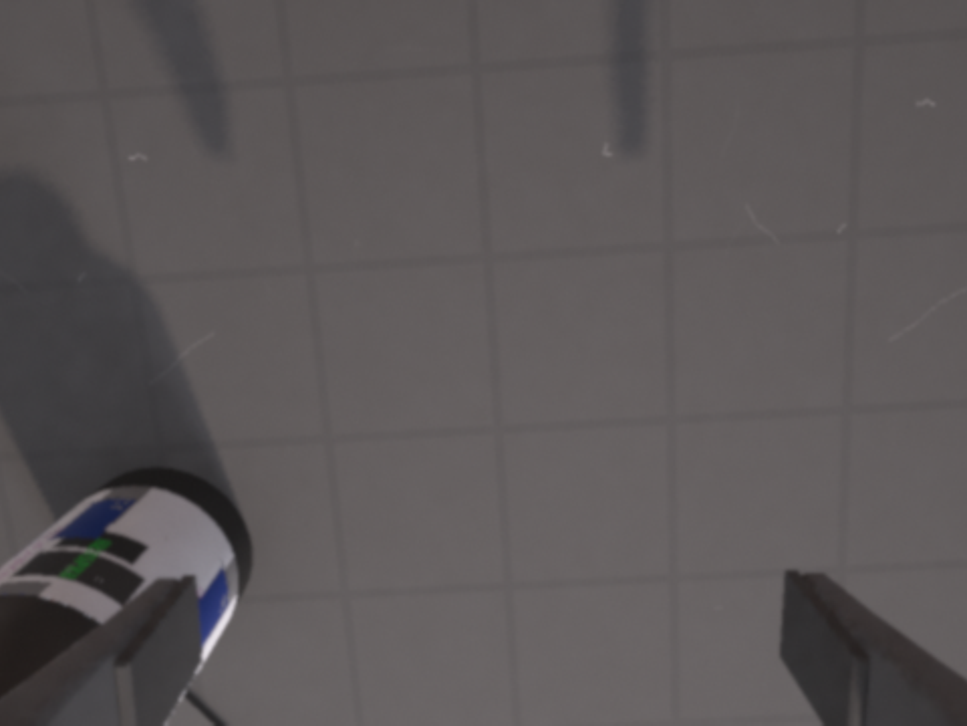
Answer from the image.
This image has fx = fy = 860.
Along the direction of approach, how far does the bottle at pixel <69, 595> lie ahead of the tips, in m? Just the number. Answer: 0.034
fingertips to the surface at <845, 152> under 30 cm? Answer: yes
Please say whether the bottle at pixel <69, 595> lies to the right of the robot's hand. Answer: no
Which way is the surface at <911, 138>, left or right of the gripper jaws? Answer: right
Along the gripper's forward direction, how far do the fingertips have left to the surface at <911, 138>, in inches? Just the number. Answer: 3.9
